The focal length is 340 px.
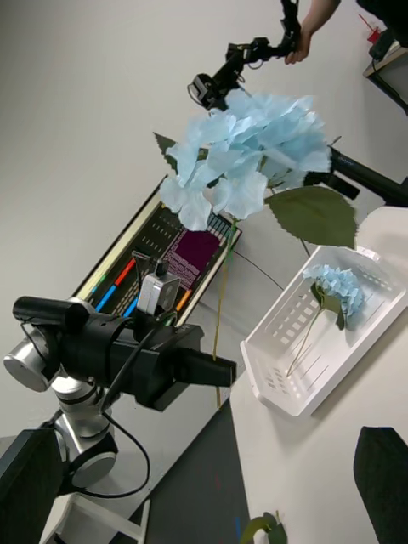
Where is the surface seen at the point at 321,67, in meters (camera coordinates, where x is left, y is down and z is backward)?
(-0.793, -1.338, -2.150)

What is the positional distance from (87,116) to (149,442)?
8.427ft

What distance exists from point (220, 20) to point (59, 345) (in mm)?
2372

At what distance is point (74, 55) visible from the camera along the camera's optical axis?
81.96 inches

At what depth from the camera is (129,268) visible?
2135mm

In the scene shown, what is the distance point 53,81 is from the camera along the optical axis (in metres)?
2.108

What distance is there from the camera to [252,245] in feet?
7.956

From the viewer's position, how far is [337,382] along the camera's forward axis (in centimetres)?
64.3

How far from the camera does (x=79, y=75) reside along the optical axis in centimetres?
210.9

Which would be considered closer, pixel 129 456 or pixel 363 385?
pixel 363 385

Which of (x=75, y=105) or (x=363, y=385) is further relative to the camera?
(x=75, y=105)

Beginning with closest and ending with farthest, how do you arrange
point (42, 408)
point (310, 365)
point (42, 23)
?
point (310, 365)
point (42, 23)
point (42, 408)

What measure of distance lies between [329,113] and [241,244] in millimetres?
1052

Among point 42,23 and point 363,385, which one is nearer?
point 363,385

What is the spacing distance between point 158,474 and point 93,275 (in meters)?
1.959

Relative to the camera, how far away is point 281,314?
0.889m

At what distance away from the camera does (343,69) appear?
7.056ft

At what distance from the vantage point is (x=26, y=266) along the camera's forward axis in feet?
7.669

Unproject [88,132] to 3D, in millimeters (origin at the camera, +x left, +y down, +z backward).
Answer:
(730, -929, -2187)

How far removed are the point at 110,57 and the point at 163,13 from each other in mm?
420

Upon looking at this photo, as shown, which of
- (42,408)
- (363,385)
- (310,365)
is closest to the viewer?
(363,385)

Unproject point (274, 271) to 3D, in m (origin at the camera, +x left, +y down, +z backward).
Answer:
(-0.558, -0.012, -2.481)

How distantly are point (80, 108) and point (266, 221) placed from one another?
1454 mm
